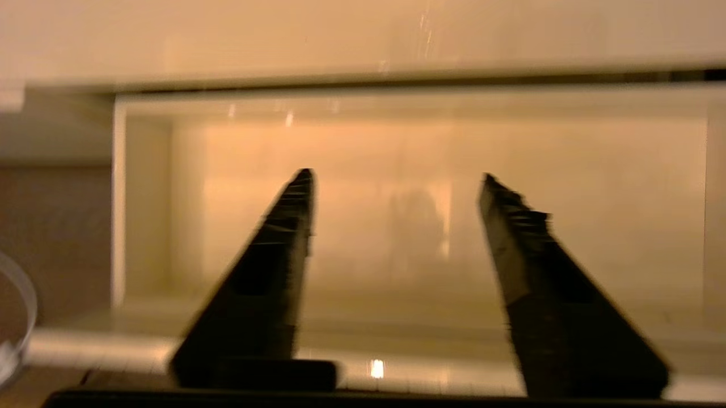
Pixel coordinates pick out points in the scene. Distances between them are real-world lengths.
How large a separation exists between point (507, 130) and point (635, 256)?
0.160 meters

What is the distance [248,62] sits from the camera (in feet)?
0.804

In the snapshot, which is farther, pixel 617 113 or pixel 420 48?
pixel 617 113

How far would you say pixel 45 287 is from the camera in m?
0.748

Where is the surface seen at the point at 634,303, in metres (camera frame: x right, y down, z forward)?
(0.239, 0.086, 0.320)

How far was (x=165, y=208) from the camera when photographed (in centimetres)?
37.7

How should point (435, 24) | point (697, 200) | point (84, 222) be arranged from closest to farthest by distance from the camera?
point (435, 24), point (697, 200), point (84, 222)

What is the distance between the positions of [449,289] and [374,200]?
0.109 metres

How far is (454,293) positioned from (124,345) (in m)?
0.263

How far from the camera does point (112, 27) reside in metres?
0.257

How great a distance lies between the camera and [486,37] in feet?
0.730

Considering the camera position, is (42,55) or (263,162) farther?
(263,162)

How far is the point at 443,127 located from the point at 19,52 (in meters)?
0.344

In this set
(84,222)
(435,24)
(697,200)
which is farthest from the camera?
(84,222)

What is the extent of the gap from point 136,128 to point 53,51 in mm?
97

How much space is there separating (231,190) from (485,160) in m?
0.252

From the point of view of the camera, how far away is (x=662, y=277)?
320 millimetres

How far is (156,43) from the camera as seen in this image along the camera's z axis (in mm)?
253

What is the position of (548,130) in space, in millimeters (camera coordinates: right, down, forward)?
(172, -71, 339)

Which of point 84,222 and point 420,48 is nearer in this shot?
point 420,48

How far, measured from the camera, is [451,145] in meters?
0.348

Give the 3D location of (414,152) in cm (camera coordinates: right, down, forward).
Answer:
(4.7, -5.2, 35.2)

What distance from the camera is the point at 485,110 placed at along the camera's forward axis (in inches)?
12.94
